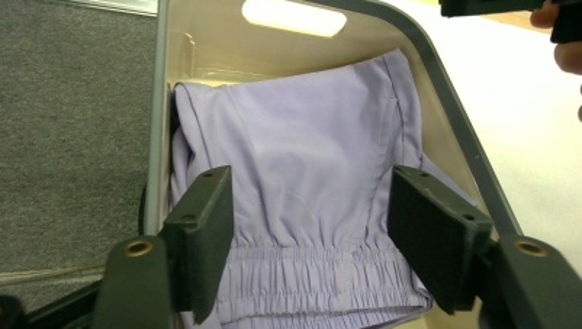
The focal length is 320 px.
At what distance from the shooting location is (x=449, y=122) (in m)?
0.219

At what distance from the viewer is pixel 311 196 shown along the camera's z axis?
0.722 ft

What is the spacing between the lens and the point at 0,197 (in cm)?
80.0

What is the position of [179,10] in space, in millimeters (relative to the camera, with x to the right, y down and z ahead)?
(-72, -99, 200)

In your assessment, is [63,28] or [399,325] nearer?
[399,325]

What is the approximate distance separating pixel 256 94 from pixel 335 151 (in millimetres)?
79

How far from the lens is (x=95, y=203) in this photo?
0.878m

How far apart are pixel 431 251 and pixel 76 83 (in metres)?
1.242

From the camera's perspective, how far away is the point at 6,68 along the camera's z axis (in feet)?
3.132

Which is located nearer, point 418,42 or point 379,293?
point 379,293

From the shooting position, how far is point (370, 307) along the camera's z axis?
19.0 cm

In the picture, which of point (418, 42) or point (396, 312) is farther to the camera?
point (418, 42)

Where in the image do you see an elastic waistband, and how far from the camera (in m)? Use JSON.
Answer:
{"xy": [308, 278], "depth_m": 0.191}

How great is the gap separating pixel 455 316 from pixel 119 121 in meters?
1.077

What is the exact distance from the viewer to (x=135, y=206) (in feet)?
2.979

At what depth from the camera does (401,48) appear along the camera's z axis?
0.259 metres

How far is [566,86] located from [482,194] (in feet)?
1.502

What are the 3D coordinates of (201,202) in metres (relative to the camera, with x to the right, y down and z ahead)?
(-0.023, 0.010, 0.079)
